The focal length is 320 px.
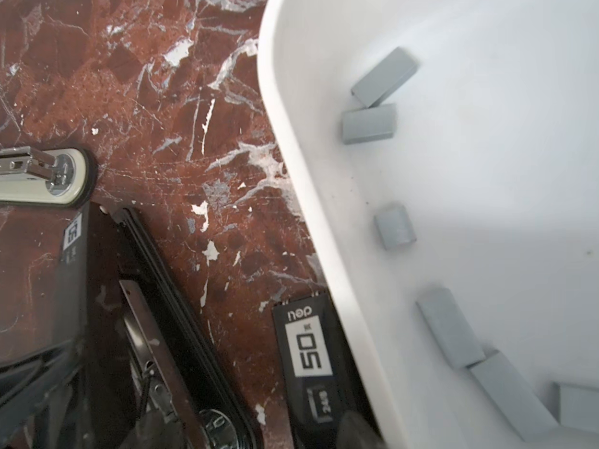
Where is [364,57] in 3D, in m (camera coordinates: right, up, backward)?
(0.029, 0.075, -0.168)

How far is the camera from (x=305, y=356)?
0.384ft

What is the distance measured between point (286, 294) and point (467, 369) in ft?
0.258

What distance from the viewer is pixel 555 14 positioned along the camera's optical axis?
152mm

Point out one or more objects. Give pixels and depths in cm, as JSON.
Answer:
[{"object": "white tray", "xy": [301, 160], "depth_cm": 10.0}, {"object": "black stapler", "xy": [182, 319], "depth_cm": 16.5}]

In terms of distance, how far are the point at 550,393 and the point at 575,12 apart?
5.38 inches

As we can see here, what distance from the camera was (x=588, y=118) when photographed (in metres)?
0.143

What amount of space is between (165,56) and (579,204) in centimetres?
22.3

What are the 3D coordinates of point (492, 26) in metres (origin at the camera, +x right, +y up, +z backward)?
(0.079, 0.078, -0.157)

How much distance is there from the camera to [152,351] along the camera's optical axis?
14.5 cm

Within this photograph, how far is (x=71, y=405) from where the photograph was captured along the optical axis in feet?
0.308

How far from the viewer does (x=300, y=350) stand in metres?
0.119

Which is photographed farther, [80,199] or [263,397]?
[80,199]

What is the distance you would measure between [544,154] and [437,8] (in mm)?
75

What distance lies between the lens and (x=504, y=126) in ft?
0.489

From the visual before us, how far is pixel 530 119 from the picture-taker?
0.148 metres

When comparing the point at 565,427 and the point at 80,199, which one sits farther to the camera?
the point at 80,199

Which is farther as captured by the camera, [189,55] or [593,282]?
[189,55]
